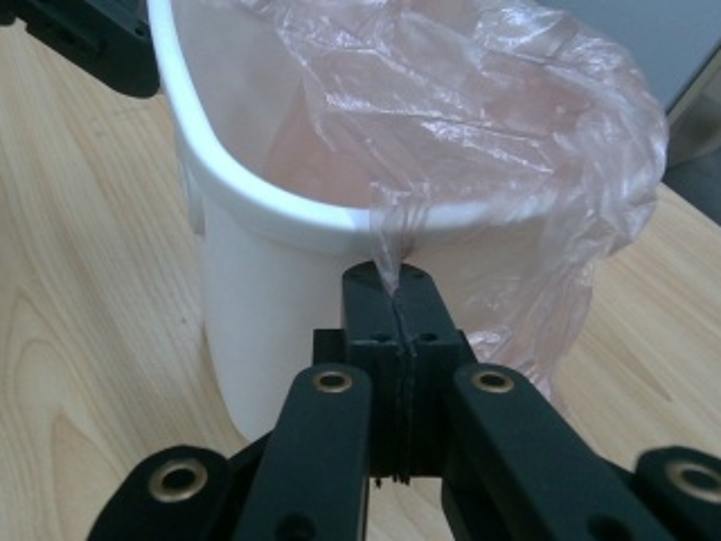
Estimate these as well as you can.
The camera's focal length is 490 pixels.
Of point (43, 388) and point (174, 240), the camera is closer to point (43, 388).
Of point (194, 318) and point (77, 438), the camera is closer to point (77, 438).
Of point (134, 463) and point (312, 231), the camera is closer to point (312, 231).
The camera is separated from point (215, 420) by 21.7 cm.
